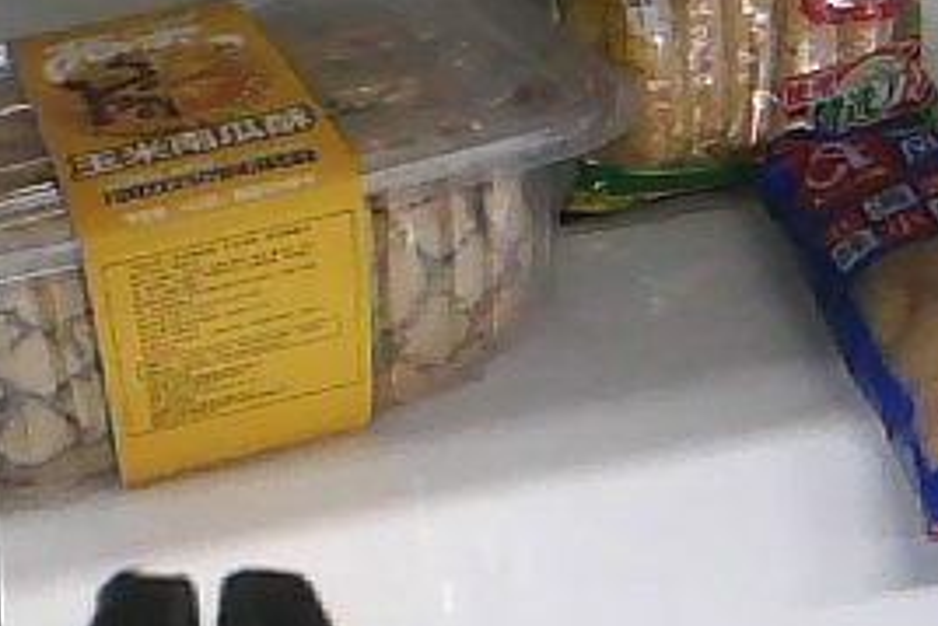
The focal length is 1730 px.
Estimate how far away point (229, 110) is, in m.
0.510
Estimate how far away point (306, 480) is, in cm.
49.1
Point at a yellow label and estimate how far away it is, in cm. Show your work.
Location: (215, 190)
Edge pixels: (84, 260), (361, 188)
Size in the image = sqrt((361 - 84)^2 + (260 - 188)^2) = 286 px
Physical size ≈ 7.7 cm
Depth = focal length * physical size / size in the image = 1730 * 7.7 / 286 = 46.6 cm
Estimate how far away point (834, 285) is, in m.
0.537
